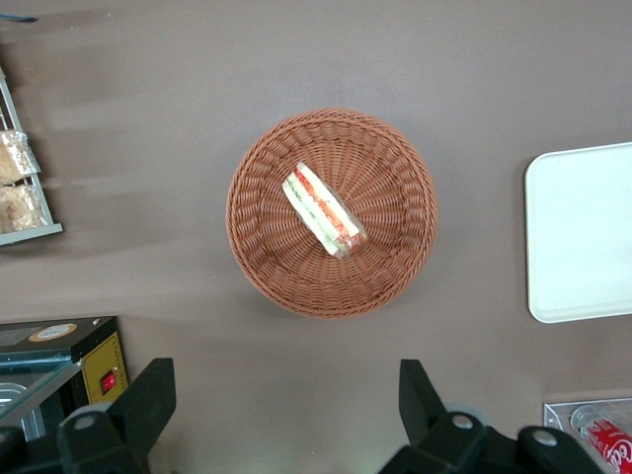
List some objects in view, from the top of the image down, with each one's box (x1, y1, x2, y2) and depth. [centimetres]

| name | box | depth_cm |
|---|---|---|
| brown wicker basket | [226, 109, 437, 318] | 56.2 |
| plastic-wrapped bread | [0, 129, 40, 185] | 55.1 |
| white tray | [525, 143, 632, 323] | 57.5 |
| plastic-wrapped bread | [282, 163, 368, 259] | 49.2 |
| plastic-wrapped bread | [0, 185, 48, 233] | 56.5 |
| red soda can | [571, 405, 632, 474] | 57.6 |

